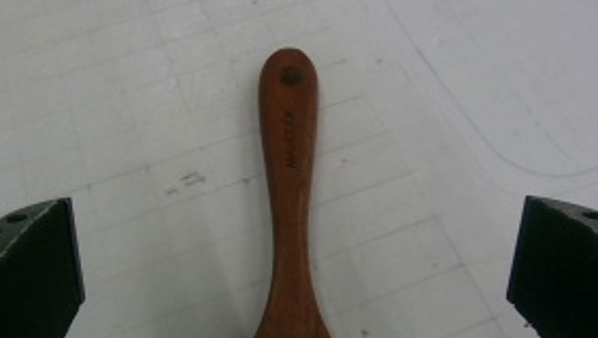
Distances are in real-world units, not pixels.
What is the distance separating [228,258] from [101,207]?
0.053 m

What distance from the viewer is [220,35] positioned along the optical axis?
0.211 m

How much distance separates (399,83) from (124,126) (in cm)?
11.6

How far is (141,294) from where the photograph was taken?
0.154m

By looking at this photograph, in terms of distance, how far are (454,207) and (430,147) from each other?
2.6 cm

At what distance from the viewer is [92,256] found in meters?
0.159

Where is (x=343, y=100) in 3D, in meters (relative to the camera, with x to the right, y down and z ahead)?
(0.018, -0.028, 0.197)

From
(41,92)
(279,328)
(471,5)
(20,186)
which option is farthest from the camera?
(471,5)

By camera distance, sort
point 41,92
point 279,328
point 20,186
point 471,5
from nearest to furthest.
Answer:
point 279,328 < point 20,186 < point 41,92 < point 471,5

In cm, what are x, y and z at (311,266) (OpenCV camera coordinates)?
(0.4, 3.5, 16.3)

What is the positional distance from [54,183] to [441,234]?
14.7 centimetres

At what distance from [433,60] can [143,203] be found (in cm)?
13.6

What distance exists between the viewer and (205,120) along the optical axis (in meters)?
0.189

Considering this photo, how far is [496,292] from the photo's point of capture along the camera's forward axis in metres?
0.164

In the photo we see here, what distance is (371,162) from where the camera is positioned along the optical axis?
0.184 metres

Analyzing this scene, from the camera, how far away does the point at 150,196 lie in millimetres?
171

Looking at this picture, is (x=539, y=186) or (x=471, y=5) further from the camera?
(x=471, y=5)

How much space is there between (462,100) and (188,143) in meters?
0.114

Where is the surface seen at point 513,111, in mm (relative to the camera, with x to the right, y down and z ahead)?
(86, -23, 200)

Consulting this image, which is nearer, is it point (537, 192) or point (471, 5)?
point (537, 192)

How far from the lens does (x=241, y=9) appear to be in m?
0.218

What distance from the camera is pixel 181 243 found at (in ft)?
0.536

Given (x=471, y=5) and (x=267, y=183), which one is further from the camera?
(x=471, y=5)
